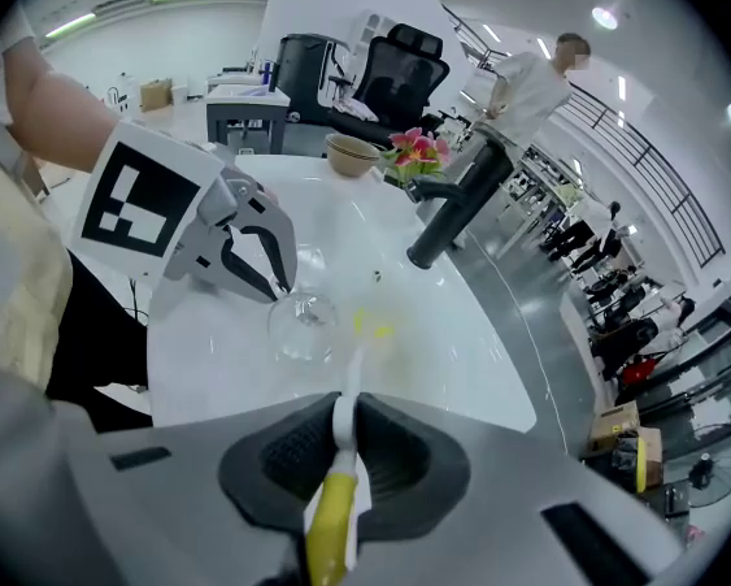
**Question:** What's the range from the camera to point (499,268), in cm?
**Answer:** around 162.7 centimetres

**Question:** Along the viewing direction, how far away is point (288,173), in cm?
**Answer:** around 31.8 centimetres

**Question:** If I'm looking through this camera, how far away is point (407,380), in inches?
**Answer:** around 8.0 inches

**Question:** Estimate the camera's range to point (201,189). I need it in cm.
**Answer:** around 8.1 centimetres

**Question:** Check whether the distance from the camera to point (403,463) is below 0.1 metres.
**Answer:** yes

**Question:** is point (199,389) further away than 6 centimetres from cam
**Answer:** yes

